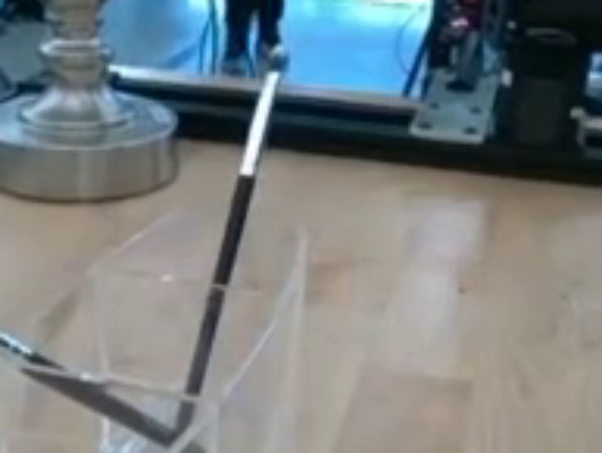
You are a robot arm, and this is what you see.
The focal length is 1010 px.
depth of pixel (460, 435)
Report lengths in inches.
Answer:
about 15.7 in
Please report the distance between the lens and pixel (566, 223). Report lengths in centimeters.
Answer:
about 61.6 cm
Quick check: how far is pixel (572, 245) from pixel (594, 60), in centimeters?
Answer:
about 16.4 cm
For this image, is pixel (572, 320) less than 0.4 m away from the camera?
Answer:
no
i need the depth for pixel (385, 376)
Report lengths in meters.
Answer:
about 0.437 m
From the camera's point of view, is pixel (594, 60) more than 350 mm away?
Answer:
yes
